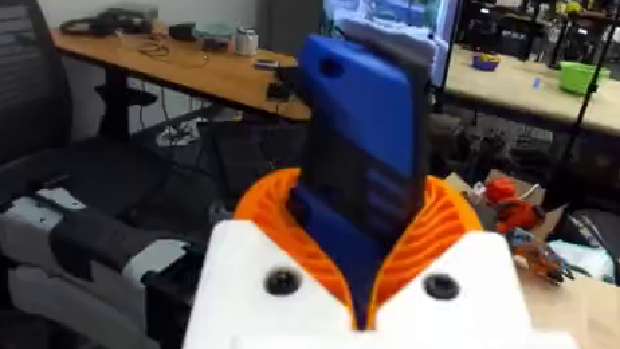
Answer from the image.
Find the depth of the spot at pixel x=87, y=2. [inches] ~84.0 in
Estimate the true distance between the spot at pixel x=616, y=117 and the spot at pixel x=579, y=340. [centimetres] ~159.1 cm
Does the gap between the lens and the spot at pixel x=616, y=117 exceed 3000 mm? Nope
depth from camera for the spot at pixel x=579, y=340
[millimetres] ~682 mm
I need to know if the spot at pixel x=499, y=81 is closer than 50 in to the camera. Nope
